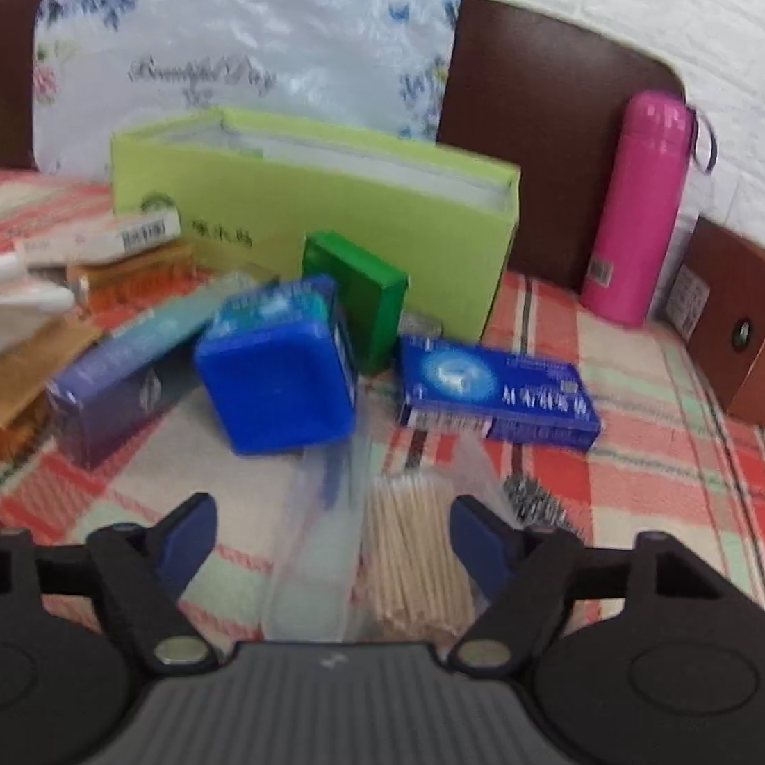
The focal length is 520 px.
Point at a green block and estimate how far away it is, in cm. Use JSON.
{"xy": [371, 288], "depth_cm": 25.6}
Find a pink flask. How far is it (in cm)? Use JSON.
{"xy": [661, 125], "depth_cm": 30.9}
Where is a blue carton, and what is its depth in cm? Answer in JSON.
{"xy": [483, 392], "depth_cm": 25.5}
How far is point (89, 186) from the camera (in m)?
0.493
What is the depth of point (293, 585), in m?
0.171
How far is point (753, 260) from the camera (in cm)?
28.1
